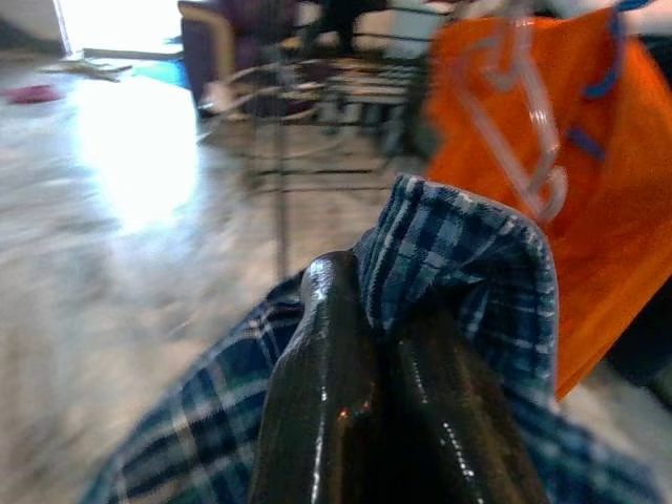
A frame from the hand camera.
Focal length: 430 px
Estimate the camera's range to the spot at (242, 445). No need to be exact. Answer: Approx. 9 cm
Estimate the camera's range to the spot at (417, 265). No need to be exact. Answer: Approx. 7 cm
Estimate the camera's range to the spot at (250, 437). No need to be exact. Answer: Approx. 9 cm
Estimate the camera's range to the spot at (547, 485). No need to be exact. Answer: Approx. 8 cm
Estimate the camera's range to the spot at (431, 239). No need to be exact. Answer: Approx. 7 cm
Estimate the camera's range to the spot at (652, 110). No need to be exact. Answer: Approx. 42 cm
